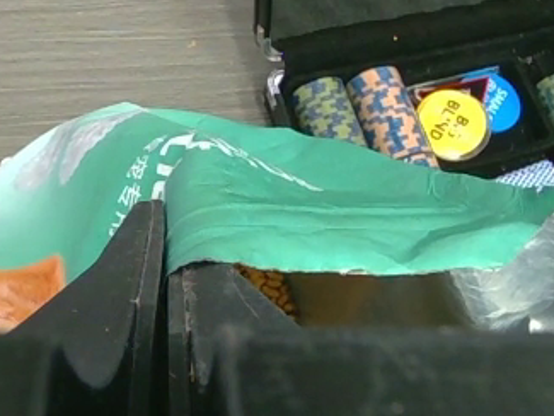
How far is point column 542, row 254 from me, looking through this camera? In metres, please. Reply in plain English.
The camera is separated from point column 542, row 254 by 0.194 metres.
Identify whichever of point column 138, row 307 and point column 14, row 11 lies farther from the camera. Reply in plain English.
Comparing point column 138, row 307 with point column 14, row 11, the object at greater depth is point column 14, row 11.
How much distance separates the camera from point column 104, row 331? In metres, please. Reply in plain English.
The camera sees point column 104, row 331 at a depth of 0.084 metres.
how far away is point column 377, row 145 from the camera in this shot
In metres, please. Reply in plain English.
The depth of point column 377, row 145 is 0.515 metres.
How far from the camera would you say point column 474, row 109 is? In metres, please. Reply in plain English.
The estimated depth of point column 474, row 109 from the camera is 0.555 metres.
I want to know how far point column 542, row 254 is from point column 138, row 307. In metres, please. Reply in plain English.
Point column 542, row 254 and point column 138, row 307 are 0.131 metres apart.
